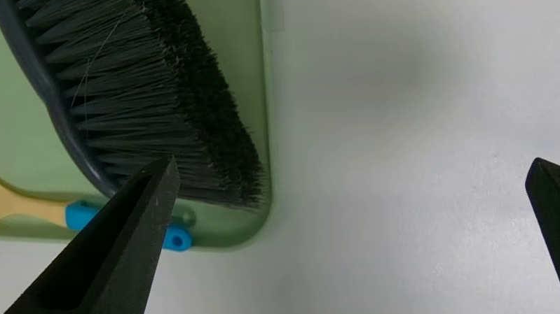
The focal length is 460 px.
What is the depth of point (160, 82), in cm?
18.1
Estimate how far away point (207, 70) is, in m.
0.22
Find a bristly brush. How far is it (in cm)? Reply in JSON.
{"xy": [115, 58], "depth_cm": 18.7}
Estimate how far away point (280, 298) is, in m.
0.26
